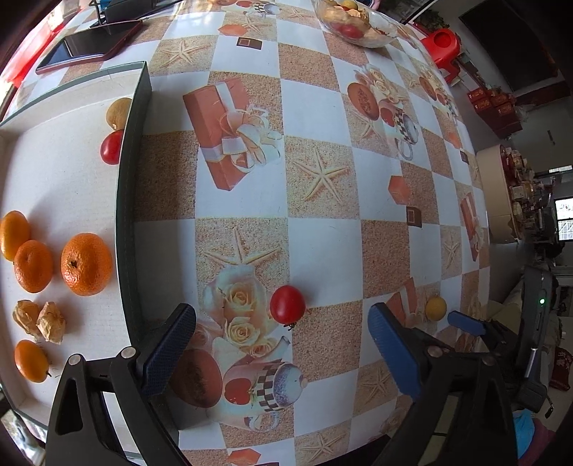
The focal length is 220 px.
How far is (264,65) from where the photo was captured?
0.487 feet

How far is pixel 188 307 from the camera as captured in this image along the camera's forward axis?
0.336 ft

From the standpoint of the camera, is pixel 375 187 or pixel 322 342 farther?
pixel 375 187

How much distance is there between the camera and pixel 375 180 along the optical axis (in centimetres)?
17.4

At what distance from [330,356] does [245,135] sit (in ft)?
0.580

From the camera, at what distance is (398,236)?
18.0 centimetres

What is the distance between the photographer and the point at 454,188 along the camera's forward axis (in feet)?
0.723

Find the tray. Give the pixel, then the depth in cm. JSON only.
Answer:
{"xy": [125, 201], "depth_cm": 9.8}

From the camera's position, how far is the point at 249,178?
14.1 cm

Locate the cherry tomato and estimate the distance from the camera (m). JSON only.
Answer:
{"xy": [287, 302], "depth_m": 0.128}

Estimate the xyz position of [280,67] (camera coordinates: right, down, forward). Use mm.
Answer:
(0, -161, 153)

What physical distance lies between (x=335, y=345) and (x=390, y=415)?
0.494 ft

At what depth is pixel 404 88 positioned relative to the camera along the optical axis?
8.14 inches

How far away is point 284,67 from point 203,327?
0.224m

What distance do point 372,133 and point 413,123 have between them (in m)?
0.090

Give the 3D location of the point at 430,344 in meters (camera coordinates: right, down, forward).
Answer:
(0.058, 0.039, 0.065)

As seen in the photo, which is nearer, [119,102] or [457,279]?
[119,102]

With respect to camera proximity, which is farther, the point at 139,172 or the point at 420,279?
the point at 420,279

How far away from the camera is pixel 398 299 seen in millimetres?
178
